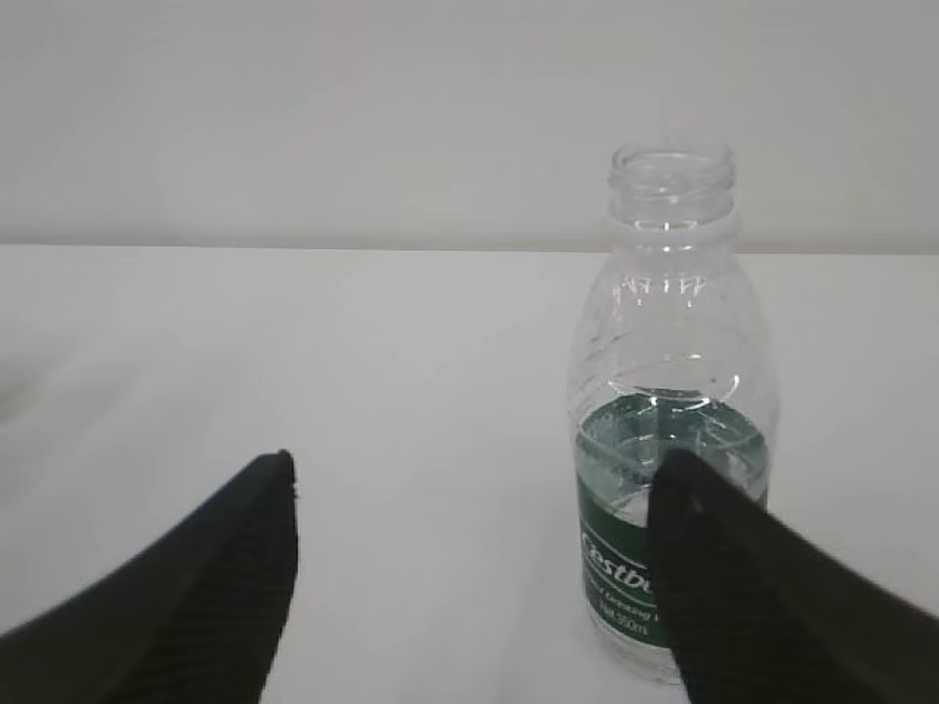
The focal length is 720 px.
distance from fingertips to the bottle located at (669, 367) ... 84 mm
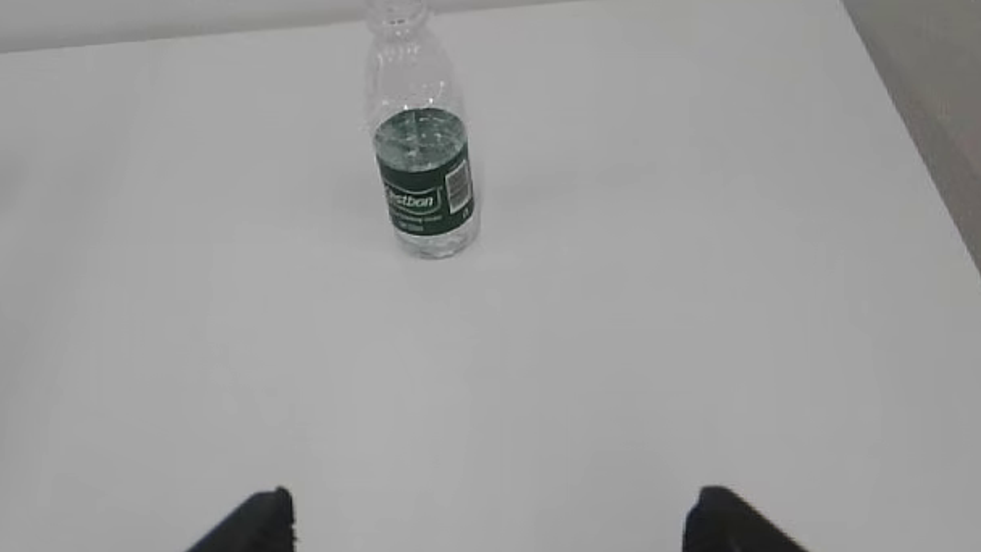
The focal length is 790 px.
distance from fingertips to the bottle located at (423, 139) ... 366 mm
